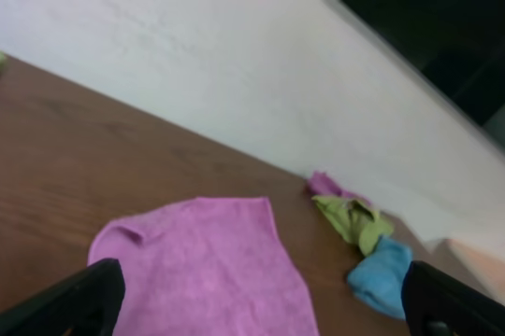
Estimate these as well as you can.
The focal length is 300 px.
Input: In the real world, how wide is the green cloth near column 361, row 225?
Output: To grasp the green cloth near column 361, row 225, the gripper must open about 8.6 cm.
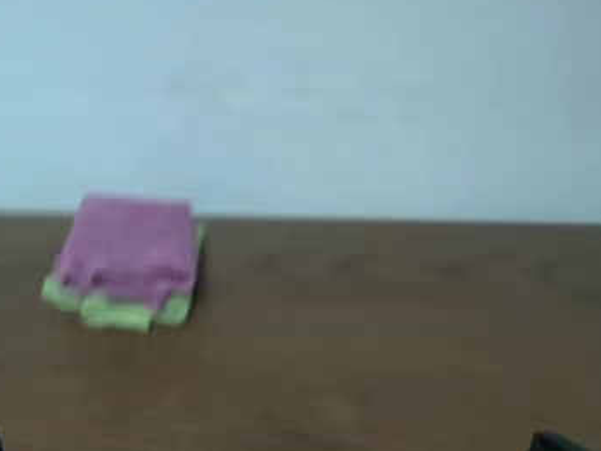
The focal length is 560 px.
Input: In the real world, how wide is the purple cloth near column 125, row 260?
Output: To grasp the purple cloth near column 125, row 260, the gripper must open about 11.6 cm.
